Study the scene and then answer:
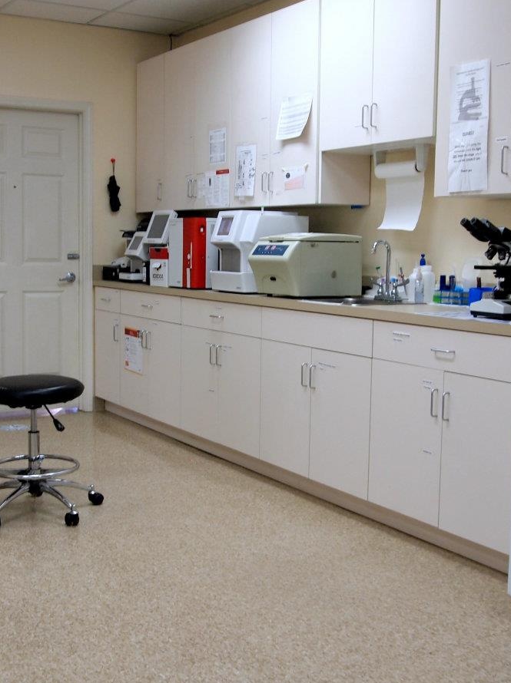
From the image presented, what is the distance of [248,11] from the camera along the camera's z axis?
17.0 ft

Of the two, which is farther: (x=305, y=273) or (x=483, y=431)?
(x=305, y=273)

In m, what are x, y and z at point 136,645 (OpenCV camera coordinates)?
(-0.35, 0.89, 2.49)

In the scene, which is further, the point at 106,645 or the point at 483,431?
the point at 483,431

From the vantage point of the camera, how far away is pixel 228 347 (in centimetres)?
439

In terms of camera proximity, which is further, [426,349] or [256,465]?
[256,465]

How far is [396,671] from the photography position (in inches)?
93.1

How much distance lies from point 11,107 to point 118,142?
0.74 metres

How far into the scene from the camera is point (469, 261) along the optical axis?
380cm

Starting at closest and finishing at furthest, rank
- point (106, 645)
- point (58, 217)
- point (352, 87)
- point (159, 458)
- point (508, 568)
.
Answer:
point (106, 645) → point (508, 568) → point (352, 87) → point (159, 458) → point (58, 217)

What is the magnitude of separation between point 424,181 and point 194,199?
5.50 feet

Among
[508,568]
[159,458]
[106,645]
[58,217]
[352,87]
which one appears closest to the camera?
[106,645]

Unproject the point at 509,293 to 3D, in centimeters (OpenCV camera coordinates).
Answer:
(94, -18, 314)

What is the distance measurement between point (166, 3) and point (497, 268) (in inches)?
117

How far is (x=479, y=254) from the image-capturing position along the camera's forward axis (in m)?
3.78

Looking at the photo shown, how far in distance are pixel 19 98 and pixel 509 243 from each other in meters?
3.56

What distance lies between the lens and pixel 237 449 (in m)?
4.34

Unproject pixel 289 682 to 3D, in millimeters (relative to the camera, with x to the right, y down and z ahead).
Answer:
(92, 926, 2296)

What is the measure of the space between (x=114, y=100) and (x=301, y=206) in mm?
1840

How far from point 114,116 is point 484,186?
128 inches

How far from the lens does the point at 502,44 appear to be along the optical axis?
3186mm

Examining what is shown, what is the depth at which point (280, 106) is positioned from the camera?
441 cm

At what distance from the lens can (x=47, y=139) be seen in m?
5.67
